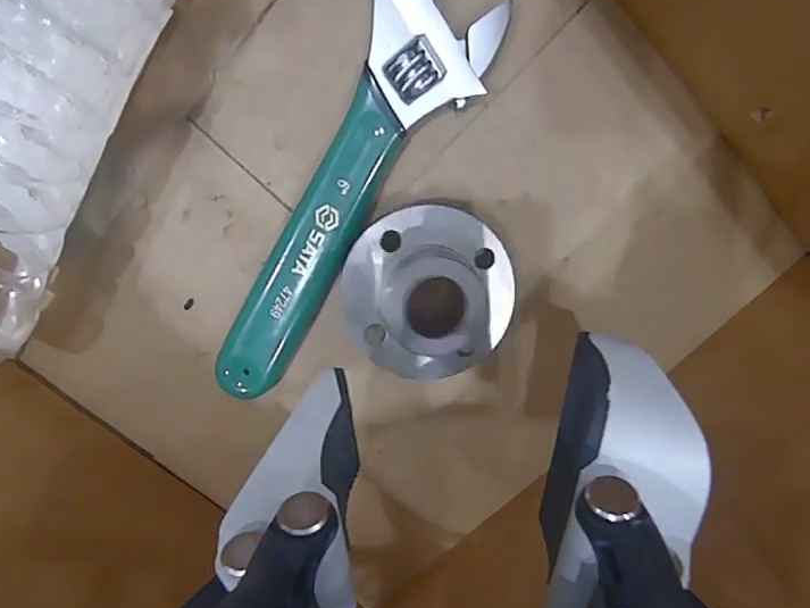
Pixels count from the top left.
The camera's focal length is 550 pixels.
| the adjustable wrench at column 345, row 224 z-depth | 16.0 centimeters |
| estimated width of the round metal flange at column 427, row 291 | 5.6 centimeters |
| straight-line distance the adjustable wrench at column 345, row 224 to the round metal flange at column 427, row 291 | 3.1 centimeters |
